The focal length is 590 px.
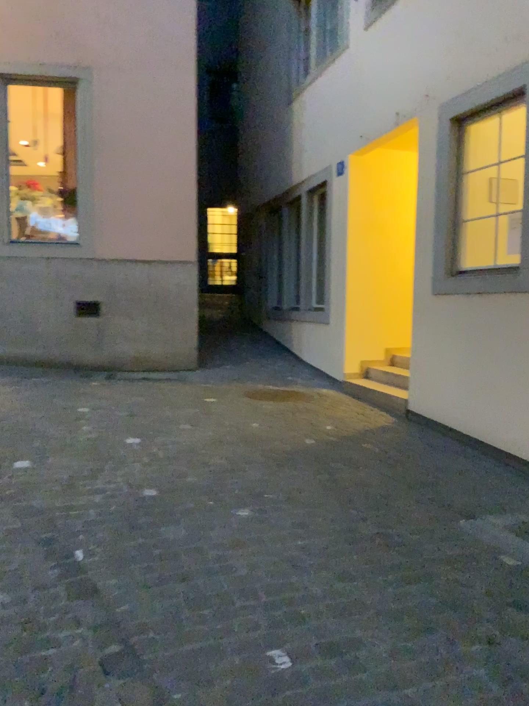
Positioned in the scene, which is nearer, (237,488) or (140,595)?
(140,595)

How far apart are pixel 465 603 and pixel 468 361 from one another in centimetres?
247

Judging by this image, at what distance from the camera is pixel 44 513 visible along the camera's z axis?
9.77ft

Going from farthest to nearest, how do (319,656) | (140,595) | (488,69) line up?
(488,69)
(140,595)
(319,656)

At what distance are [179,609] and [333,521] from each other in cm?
110

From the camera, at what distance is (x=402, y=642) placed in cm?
210

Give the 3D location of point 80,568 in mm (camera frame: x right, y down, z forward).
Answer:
(-781, 948, 2496)

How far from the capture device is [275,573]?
2.55 meters

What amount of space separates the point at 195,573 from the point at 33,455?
1.77 m

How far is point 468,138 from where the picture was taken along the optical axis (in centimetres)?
457

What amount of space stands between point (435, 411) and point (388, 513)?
5.80 ft

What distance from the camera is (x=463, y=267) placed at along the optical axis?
15.5 ft

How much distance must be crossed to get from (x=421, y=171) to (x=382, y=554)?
326cm

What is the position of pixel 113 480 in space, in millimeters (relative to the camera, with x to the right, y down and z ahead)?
(-887, 793, 3457)

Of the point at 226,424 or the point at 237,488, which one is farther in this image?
the point at 226,424

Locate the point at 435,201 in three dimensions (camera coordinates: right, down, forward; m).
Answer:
(1.38, -1.16, 4.72)

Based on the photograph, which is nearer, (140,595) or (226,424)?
(140,595)

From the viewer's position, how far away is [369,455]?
4.16 m

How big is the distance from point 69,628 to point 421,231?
3.92m

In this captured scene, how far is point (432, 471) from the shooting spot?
12.8 ft

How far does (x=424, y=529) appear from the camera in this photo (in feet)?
9.99

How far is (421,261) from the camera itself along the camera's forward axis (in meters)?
4.90

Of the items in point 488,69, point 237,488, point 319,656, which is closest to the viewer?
point 319,656
